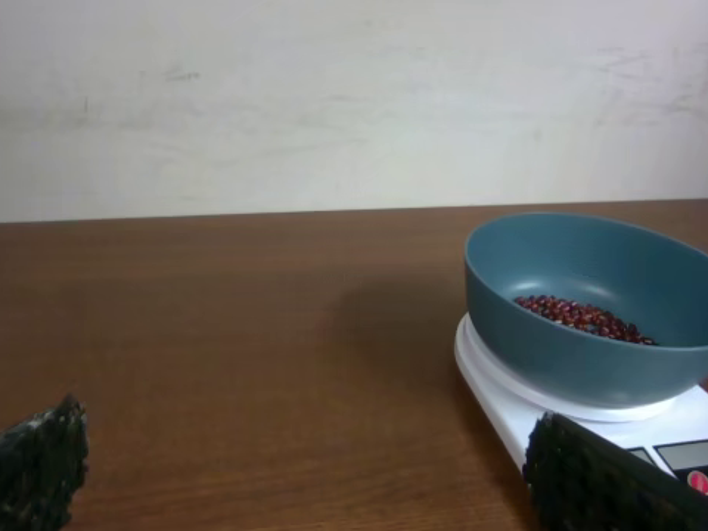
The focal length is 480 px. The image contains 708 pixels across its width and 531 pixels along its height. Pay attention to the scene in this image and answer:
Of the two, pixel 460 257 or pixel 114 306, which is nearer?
pixel 114 306

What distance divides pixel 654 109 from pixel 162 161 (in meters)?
0.647

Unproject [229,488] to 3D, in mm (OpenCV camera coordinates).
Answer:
(-73, 130, 272)

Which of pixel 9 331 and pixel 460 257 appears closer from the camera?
pixel 9 331

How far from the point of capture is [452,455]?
308mm

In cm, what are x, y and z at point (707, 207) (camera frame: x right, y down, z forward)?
(51.4, -8.5, 73.8)

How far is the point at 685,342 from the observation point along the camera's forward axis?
0.336 meters

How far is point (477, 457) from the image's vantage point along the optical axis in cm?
30.7

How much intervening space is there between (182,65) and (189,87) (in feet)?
0.079

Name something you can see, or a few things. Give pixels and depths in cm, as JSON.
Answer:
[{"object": "scale", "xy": [508, 398], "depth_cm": 32.3}, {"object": "bowl", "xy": [609, 362], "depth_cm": 26.2}]

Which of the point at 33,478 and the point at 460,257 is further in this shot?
the point at 460,257

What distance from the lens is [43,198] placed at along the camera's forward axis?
549 millimetres

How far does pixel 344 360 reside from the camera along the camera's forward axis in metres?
0.380

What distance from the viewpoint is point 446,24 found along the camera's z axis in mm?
559

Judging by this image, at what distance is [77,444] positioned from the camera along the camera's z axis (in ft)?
0.289

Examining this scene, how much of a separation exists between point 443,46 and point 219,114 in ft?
0.901

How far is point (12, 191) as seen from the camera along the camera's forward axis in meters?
0.537

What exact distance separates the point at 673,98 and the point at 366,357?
1.917 feet
